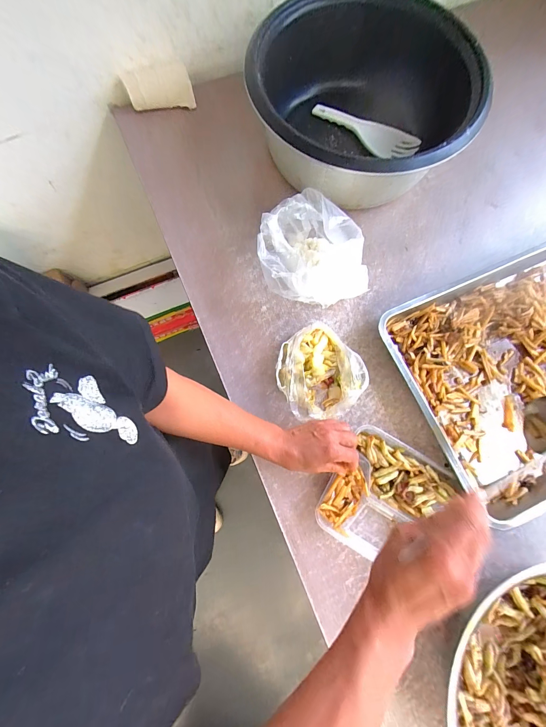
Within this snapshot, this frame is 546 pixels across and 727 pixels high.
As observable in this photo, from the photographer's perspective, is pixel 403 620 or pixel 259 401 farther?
pixel 259 401

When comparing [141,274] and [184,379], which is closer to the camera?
[184,379]

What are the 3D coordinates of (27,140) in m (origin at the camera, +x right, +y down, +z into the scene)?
(-0.582, -0.528, 0.698)

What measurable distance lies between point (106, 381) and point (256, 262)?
16.21 inches

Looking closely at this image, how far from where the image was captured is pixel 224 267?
1.964 ft

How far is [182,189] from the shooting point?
0.805 metres

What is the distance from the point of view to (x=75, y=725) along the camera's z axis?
139 mm

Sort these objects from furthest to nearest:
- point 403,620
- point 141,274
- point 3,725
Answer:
1. point 141,274
2. point 403,620
3. point 3,725

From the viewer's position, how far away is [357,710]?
226 millimetres

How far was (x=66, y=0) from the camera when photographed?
1.590ft

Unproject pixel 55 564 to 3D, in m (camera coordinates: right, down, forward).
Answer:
(-0.111, 0.103, 0.151)

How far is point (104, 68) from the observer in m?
0.608

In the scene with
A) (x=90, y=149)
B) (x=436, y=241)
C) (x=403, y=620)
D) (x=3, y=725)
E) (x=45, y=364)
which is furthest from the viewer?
(x=90, y=149)

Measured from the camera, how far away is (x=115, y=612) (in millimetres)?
166

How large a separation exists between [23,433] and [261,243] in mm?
439

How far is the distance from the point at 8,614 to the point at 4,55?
93.3 centimetres

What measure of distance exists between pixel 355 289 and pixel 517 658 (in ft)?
1.966

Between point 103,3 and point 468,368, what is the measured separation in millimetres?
874

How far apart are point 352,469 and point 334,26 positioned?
0.881m

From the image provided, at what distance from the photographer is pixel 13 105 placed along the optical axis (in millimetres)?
649

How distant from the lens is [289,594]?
3.654 feet

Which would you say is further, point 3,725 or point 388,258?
point 388,258

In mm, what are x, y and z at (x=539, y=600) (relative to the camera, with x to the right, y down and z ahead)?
(387, 345, 428)
